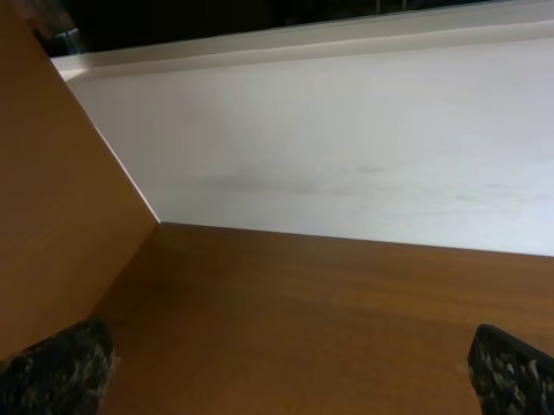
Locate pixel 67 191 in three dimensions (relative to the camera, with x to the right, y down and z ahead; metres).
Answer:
(-0.386, -0.029, 0.713)

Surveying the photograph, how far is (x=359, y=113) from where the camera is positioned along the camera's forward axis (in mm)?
539

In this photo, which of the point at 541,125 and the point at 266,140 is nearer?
the point at 541,125

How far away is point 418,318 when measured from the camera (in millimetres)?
575

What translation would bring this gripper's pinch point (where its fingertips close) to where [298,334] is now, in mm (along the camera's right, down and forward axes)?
(31, 174, 514)

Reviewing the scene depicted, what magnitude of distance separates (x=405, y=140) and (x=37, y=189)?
616 millimetres

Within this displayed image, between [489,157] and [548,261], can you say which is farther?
[548,261]

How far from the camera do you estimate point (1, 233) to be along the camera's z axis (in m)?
0.61

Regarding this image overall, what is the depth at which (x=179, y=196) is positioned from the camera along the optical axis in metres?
0.84

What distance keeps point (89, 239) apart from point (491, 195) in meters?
0.73

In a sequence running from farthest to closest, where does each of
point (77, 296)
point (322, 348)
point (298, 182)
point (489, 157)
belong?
1. point (77, 296)
2. point (298, 182)
3. point (322, 348)
4. point (489, 157)

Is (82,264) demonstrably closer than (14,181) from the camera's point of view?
No

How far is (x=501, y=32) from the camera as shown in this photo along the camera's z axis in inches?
16.16

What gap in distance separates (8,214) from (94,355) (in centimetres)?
66.0

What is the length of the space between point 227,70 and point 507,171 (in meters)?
0.43

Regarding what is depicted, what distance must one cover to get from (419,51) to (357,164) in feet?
0.66

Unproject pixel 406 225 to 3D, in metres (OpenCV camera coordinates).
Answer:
(0.234, 0.032, 0.660)

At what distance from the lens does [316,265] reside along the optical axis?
2.316 ft

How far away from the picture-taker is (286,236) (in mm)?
781

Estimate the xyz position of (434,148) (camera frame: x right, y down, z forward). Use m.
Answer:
(0.231, -0.087, 0.535)

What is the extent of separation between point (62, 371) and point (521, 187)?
0.61m

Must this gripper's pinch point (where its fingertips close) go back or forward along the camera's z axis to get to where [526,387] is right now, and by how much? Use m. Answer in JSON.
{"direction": "back", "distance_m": 0.022}

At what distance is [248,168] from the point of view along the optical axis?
69.9 centimetres

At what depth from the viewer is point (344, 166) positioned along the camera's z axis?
2.023 feet

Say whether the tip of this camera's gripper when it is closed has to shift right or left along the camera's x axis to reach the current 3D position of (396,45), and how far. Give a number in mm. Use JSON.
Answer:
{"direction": "right", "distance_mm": 145}

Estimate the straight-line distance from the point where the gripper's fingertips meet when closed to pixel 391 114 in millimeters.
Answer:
485

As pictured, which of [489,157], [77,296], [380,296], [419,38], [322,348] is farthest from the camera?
[77,296]
